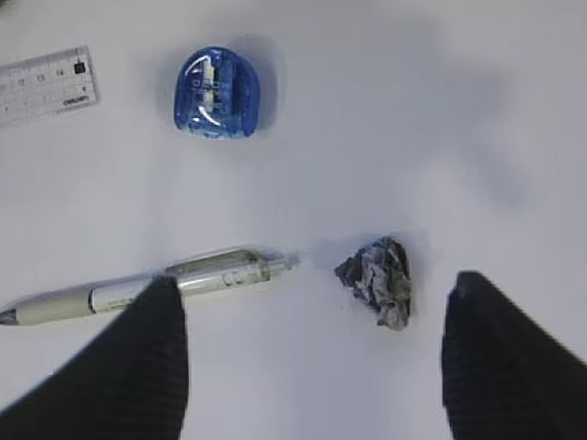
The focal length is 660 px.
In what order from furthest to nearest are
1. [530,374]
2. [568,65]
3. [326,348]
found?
1. [326,348]
2. [568,65]
3. [530,374]

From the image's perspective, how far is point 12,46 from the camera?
33.5cm

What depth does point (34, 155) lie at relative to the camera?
0.333m

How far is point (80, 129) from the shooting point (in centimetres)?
32.7

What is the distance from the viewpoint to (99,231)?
327 millimetres

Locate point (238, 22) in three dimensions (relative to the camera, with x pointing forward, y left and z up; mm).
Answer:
(308, 26, 93)

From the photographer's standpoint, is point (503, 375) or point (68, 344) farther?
point (68, 344)

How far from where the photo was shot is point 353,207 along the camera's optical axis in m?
0.298

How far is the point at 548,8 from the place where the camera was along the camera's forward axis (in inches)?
10.85

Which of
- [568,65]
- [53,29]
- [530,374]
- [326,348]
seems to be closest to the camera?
[530,374]

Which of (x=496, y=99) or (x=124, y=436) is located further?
(x=496, y=99)

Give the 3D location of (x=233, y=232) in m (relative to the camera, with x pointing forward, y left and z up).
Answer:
(0.312, 0.028, -0.006)

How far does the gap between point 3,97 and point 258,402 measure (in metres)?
0.193

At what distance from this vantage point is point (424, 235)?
292 millimetres

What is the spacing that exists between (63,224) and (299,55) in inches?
5.57

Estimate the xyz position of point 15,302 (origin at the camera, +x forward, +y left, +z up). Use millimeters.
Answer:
(338, 135, -39)

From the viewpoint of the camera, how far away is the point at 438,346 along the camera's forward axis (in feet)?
0.959

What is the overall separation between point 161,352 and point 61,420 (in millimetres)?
27

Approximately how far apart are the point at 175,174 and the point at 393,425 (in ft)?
0.489

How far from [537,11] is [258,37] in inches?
4.90

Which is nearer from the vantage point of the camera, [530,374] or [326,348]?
[530,374]

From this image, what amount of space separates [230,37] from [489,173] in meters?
0.134

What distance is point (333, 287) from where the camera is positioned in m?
0.302
